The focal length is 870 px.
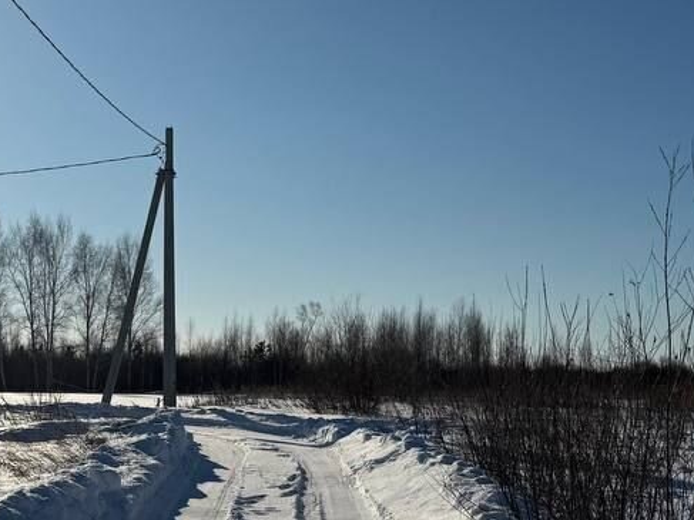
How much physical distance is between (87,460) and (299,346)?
1146 inches

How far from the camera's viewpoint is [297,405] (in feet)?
98.5

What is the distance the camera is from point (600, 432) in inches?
258

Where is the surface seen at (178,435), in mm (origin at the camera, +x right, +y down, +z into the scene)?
(-3001, 3155, 15012)

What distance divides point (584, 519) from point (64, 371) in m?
43.6

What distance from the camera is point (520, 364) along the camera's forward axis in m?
8.94

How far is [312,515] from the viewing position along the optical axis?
964cm

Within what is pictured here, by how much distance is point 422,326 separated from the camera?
111ft

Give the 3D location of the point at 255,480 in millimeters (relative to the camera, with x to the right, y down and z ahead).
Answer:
(-1323, 3205, 12233)

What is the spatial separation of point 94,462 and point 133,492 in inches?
51.7

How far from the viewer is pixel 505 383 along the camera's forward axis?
378 inches

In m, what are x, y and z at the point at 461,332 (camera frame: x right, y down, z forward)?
(2.19, 1.60, 18.67)

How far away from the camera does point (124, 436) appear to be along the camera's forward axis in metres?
14.3

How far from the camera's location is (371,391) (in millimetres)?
27423

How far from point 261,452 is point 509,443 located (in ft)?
27.4

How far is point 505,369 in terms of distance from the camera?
31.8ft
